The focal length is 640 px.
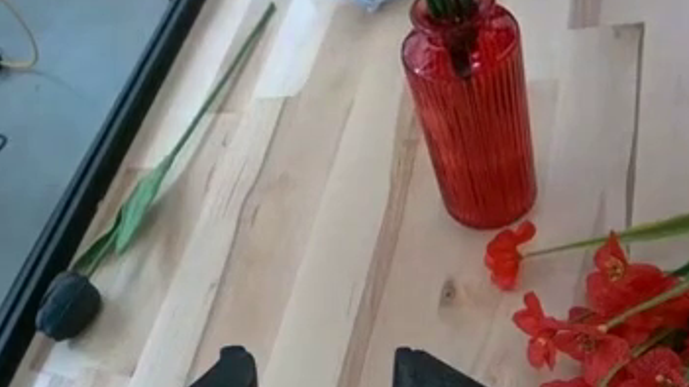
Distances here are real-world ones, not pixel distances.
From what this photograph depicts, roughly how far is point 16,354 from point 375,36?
1.128 ft

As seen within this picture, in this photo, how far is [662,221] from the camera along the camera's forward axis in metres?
0.328

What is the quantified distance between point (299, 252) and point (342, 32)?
200mm

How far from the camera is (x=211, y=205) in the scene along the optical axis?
439mm

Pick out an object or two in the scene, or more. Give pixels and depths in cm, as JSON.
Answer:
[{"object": "red vase", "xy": [470, 101], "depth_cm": 29.3}]

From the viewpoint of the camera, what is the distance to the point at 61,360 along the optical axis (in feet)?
1.287

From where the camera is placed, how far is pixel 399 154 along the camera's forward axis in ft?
1.361

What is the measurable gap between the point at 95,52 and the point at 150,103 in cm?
194.9

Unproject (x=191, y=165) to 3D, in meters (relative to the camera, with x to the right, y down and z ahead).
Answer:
(-0.115, -0.020, 0.469)

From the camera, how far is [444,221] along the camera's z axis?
1.227 feet

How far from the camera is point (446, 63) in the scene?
28.4 centimetres

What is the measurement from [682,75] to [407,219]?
172 mm

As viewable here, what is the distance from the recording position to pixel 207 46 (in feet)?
1.825

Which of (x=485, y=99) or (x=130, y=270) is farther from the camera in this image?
(x=130, y=270)

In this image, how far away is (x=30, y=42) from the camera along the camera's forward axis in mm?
2477

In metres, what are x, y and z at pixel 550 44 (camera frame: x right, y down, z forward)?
(0.129, -0.093, 0.434)

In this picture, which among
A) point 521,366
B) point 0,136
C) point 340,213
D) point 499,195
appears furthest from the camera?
point 0,136

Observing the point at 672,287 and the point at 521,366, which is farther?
the point at 521,366
